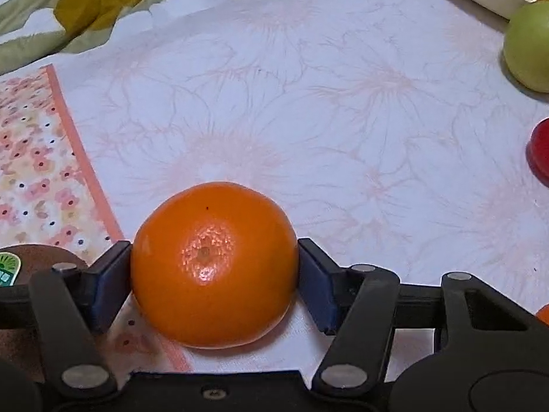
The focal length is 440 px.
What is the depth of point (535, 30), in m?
0.187
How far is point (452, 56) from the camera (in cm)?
23.3
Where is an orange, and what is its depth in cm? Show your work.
Position in the image: (215, 256)
Endpoints: (130, 265), (297, 265)
Span in the image = 297 − 130 = 167 px
Actual span ≈ 5.3 cm
Depth = focal length × actual span ÷ span in the image = 440 × 5.3 ÷ 167 = 14.0 cm
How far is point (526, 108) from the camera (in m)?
0.204
